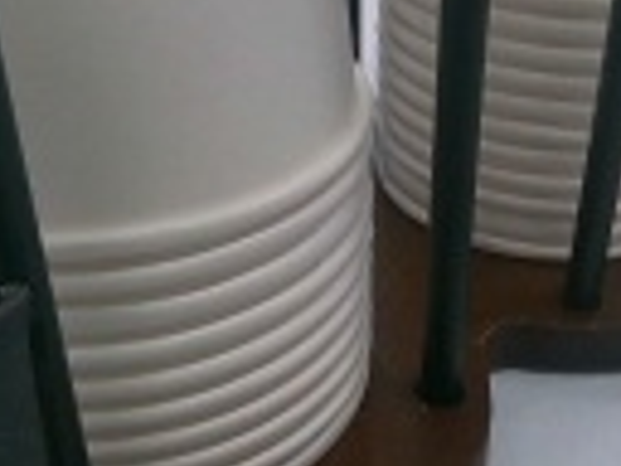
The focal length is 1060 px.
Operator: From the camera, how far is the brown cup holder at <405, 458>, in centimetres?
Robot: 16.0 cm.
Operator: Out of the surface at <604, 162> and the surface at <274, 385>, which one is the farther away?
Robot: The surface at <604, 162>.
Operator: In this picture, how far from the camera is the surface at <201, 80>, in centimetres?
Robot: 12.2 cm.
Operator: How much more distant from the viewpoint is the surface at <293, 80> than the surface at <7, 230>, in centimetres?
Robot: 3.8 cm.
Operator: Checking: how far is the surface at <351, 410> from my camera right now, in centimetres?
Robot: 16.7 cm.
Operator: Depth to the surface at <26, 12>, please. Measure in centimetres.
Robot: 11.3 cm.
